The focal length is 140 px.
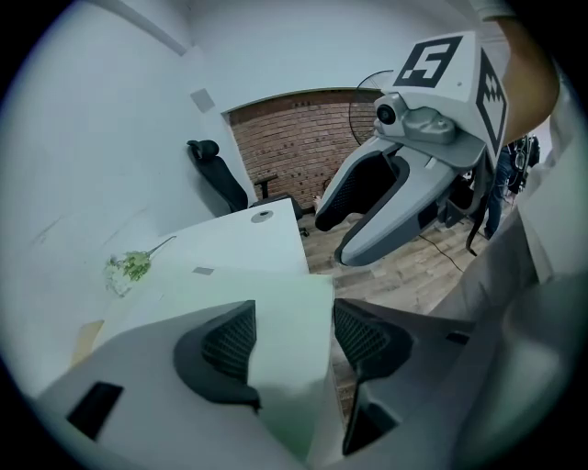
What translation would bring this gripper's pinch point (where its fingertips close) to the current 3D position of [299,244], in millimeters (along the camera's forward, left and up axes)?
(146, 3, 37)

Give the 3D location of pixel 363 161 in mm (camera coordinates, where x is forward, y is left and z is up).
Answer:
(117, -64, 72)

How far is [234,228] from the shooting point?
36.7 cm

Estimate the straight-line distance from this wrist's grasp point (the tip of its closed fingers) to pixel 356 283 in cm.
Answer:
95.0

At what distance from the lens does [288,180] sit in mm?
1681

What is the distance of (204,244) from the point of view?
333 mm

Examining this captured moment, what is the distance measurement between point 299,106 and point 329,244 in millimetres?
1516

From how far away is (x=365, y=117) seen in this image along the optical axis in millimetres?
1266

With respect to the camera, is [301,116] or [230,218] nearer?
[230,218]

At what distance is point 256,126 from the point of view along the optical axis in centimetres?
124.8

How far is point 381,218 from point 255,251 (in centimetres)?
23.4

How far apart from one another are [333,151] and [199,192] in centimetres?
151.6

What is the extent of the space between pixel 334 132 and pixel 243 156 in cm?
111.4

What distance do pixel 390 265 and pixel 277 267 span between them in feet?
3.484

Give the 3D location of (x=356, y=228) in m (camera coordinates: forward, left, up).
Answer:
(0.091, -0.041, 0.005)

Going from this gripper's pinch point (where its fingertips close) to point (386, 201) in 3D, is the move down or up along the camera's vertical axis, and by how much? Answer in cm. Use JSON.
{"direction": "up", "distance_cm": 7.6}

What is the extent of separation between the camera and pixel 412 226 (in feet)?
0.236

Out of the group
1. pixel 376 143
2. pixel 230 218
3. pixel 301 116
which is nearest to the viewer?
pixel 376 143

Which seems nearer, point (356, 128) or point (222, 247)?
point (222, 247)

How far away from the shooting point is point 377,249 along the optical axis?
0.083 m

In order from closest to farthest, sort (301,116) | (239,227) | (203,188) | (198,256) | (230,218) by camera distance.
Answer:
(198,256) → (239,227) → (230,218) → (203,188) → (301,116)

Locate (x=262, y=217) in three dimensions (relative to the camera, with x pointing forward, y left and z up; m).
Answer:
(0.382, 0.096, 0.053)

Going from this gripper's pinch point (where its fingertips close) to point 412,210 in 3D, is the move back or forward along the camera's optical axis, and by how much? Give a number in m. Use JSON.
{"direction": "back", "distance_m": 0.044}

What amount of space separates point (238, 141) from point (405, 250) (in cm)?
200.7

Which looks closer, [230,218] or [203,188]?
[230,218]

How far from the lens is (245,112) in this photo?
1135 mm

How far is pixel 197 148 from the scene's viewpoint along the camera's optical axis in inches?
28.09
